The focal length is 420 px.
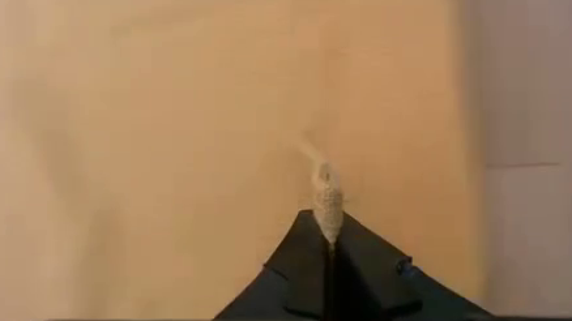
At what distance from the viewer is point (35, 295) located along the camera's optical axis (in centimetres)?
17.9

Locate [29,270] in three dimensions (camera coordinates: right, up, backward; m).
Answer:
(-0.112, -0.048, -0.182)

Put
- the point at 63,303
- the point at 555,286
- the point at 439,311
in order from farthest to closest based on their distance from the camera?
the point at 63,303 > the point at 555,286 > the point at 439,311

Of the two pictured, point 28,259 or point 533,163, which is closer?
point 533,163

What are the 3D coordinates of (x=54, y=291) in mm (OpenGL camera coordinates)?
(-99, -56, -178)

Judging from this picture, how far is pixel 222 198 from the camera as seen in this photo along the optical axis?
7.09 inches

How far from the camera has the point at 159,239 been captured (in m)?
0.179

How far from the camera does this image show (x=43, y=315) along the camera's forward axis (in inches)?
6.95

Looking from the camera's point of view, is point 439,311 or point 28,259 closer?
point 439,311

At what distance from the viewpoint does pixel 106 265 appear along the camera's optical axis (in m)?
0.178

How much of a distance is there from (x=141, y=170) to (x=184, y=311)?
0.064 meters

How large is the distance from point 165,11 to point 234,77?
51 mm

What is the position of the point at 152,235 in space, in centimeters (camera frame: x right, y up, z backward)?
(-5.7, -3.2, -18.0)

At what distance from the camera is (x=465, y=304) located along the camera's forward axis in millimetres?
61

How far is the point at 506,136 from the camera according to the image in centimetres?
15.9

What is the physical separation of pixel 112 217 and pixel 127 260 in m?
0.020

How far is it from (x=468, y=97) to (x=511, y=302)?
0.255 feet

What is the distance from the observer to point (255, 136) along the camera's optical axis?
0.185 meters

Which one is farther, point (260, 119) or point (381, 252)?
point (260, 119)

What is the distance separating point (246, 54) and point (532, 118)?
4.73 inches

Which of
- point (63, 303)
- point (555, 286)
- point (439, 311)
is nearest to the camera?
point (439, 311)

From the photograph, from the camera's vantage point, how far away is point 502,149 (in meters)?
0.158

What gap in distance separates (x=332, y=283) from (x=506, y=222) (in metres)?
0.095
